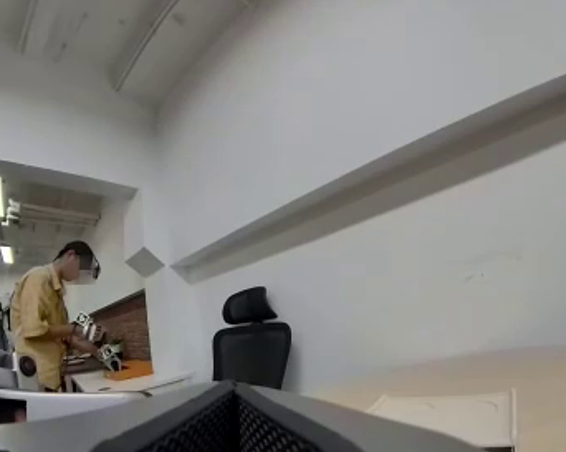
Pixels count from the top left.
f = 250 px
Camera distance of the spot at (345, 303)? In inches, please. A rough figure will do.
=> The spot at (345, 303) sits about 41 inches away.
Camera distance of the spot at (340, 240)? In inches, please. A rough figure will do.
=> The spot at (340, 240) sits about 43 inches away.
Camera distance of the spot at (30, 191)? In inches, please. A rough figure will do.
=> The spot at (30, 191) sits about 104 inches away.
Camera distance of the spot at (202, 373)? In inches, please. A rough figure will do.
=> The spot at (202, 373) sits about 56 inches away.
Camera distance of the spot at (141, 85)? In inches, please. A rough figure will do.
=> The spot at (141, 85) sits about 78 inches away.
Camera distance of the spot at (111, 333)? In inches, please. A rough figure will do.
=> The spot at (111, 333) sits about 108 inches away.
